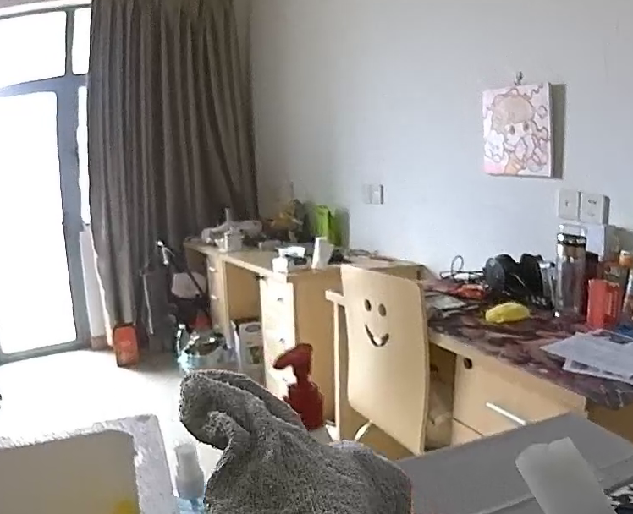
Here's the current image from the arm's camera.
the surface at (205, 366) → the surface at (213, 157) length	1.78 m
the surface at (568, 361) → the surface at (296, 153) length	2.45 m
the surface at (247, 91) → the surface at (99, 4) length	1.30 m
